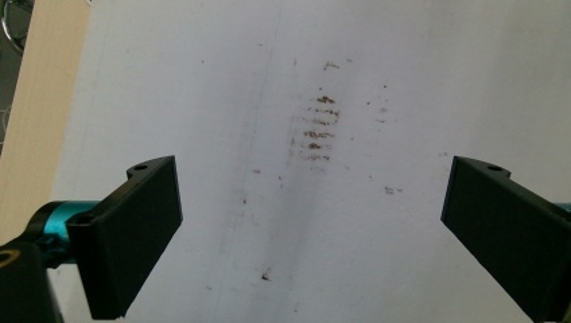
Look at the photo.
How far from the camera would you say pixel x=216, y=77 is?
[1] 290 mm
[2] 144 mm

1

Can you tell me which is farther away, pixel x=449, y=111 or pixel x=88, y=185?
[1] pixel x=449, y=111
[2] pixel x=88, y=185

2

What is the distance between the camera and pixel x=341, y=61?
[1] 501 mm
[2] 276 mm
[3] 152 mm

2

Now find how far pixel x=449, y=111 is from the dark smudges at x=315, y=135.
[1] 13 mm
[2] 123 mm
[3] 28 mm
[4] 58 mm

2

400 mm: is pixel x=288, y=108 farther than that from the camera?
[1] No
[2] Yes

1

